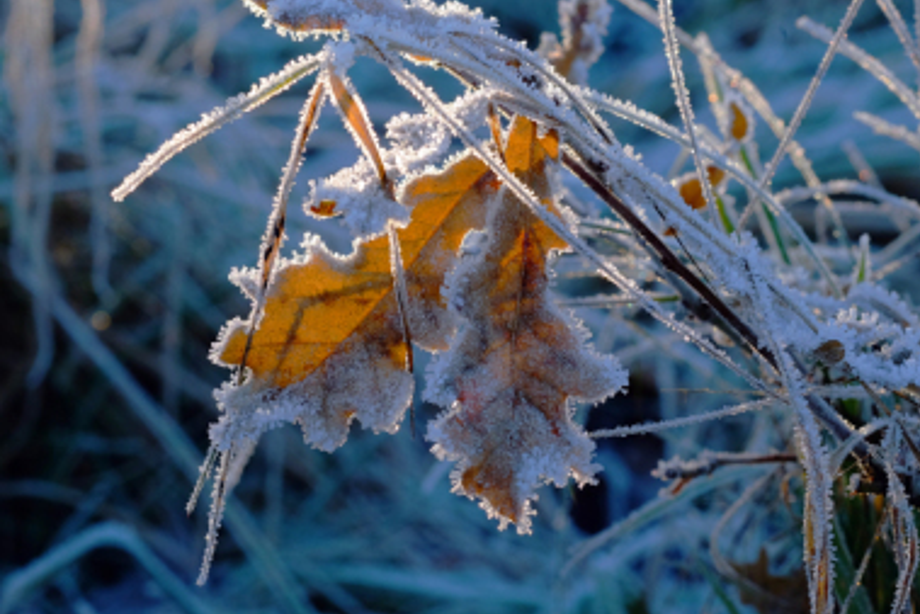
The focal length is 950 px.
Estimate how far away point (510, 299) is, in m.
0.195
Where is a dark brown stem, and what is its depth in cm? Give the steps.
Pixel: (710, 302)
Edges: (561, 151), (884, 476)
Size in the image = sqrt((884 - 561)^2 + (476 - 151)^2) = 458 px
Physical size: about 9.5 cm
Depth = focal length * physical size / size in the image = 950 * 9.5 / 458 = 19.7 cm
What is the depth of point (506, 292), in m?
0.194
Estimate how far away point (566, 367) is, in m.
0.194
